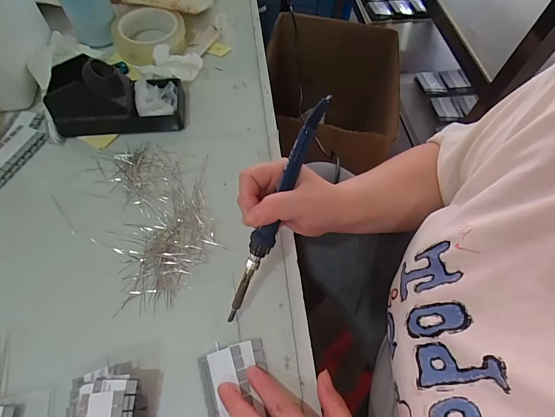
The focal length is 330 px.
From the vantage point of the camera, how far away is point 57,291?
1.091ft

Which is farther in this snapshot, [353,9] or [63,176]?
[353,9]

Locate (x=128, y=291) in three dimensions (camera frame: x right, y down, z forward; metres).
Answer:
(-0.150, 0.083, 0.336)

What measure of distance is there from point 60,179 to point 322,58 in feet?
3.205

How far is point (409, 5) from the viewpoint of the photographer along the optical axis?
1.453 meters

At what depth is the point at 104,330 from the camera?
1.042 feet

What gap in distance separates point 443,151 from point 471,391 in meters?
0.233

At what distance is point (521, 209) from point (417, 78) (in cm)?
101.8

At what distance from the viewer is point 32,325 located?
315 mm

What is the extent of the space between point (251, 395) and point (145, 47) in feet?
1.561

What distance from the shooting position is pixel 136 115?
16.72 inches

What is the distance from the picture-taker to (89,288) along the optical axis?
336mm

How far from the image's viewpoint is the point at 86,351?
308 mm

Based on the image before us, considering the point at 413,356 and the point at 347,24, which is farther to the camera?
the point at 347,24

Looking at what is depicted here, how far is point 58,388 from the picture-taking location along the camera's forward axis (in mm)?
292

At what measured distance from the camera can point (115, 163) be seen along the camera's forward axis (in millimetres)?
413

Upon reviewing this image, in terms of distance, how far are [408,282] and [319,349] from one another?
0.634 meters

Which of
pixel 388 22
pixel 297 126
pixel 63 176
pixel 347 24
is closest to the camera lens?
pixel 63 176

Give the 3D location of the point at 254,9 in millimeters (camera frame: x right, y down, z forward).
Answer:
(-40, -350, 590)

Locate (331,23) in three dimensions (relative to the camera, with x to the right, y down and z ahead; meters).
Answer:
(0.172, -0.586, 1.062)

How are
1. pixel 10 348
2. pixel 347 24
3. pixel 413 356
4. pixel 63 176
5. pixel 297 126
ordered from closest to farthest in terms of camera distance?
pixel 413 356, pixel 10 348, pixel 63 176, pixel 297 126, pixel 347 24

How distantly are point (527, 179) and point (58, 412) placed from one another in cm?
40.9

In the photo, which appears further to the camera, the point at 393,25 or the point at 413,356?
the point at 393,25
